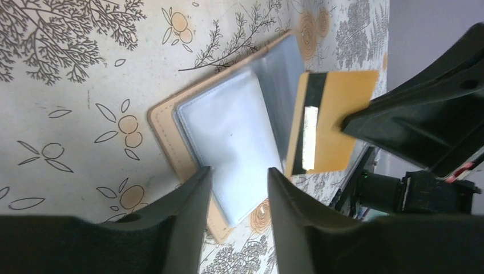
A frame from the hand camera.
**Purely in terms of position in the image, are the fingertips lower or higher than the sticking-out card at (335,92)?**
Lower.

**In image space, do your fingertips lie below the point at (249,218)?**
No.

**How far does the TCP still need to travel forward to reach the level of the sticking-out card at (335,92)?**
4.3 centimetres.

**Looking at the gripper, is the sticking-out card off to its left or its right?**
Right.

